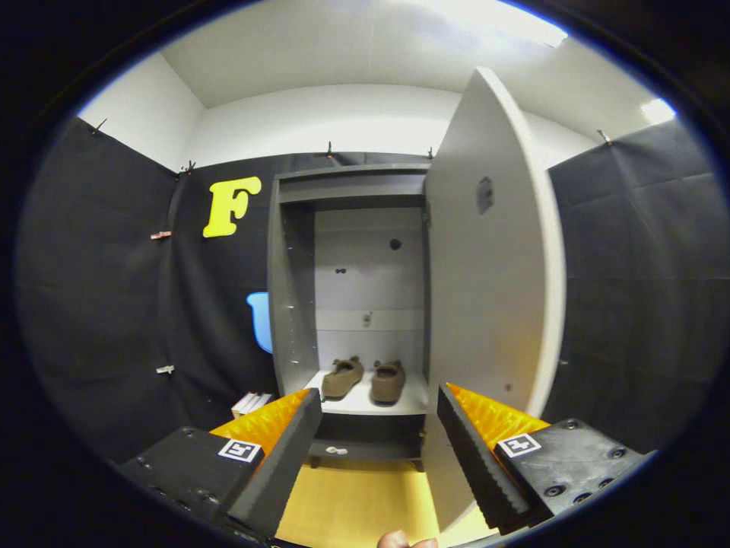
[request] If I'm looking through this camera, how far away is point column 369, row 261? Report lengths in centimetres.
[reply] 76.9 centimetres.
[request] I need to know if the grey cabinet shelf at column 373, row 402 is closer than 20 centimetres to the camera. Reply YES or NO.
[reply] NO.
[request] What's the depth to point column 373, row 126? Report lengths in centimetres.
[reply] 107.3 centimetres.
